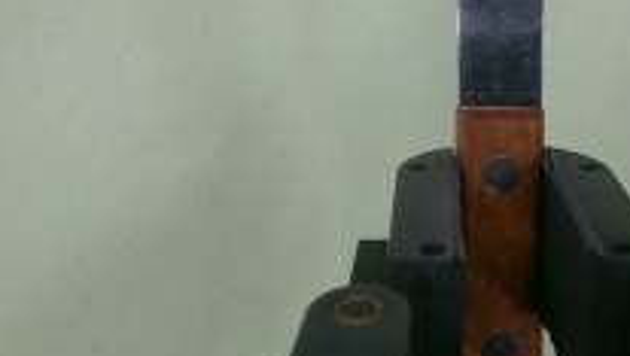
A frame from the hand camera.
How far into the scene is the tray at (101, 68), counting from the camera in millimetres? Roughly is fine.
162 mm, roughly.
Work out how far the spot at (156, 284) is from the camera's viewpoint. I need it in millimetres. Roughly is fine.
157 mm, roughly.
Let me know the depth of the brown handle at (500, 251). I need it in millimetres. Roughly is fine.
About 92 mm from the camera.
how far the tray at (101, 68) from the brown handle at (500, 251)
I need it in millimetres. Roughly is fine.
Around 108 mm.
